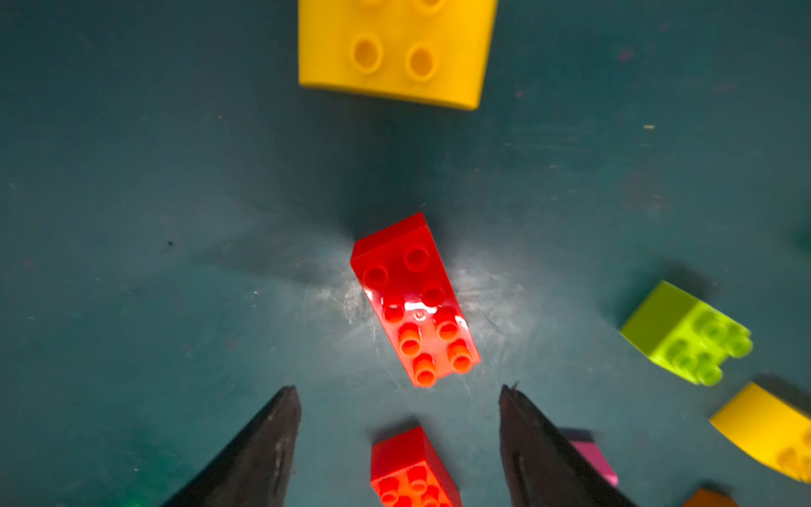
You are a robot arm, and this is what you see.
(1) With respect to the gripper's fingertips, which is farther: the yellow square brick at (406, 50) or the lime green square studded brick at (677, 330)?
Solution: the lime green square studded brick
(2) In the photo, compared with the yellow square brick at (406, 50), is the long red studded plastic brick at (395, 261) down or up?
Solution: down
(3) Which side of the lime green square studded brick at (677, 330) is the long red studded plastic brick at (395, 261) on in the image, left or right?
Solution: left
